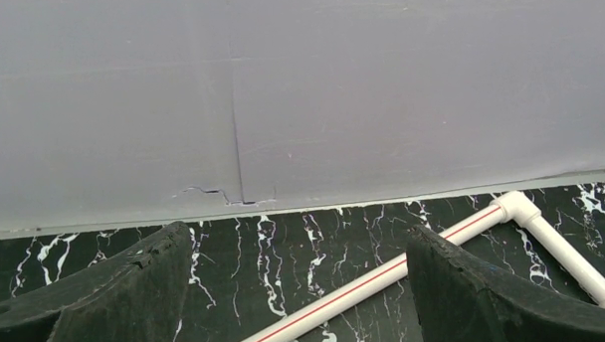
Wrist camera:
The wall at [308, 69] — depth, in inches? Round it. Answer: I'd say 17 in.
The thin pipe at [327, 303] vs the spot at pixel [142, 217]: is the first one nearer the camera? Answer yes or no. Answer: Yes.
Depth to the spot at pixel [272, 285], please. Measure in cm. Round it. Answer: Depth: 52 cm.
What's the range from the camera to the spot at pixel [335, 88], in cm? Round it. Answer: Roughly 47 cm from the viewpoint.
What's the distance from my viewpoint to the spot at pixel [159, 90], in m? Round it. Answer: Approximately 0.44 m.
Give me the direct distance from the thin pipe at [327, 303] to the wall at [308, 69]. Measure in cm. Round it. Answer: Roughly 26 cm in a straight line.
